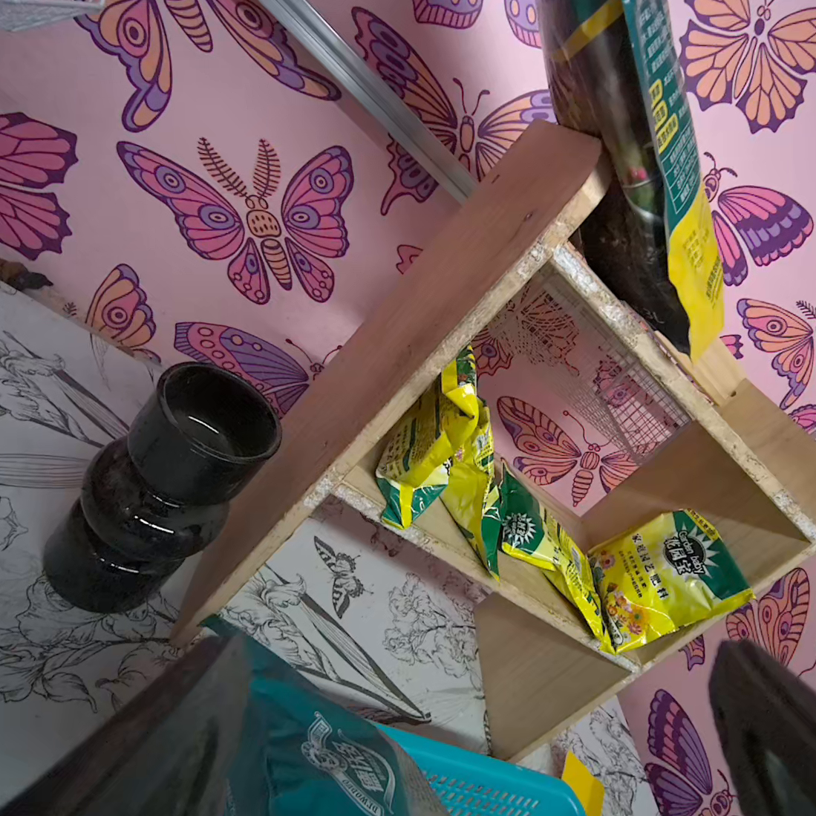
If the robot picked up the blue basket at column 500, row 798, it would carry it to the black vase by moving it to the left in the frame.
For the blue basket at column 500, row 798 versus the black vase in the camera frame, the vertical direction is down.
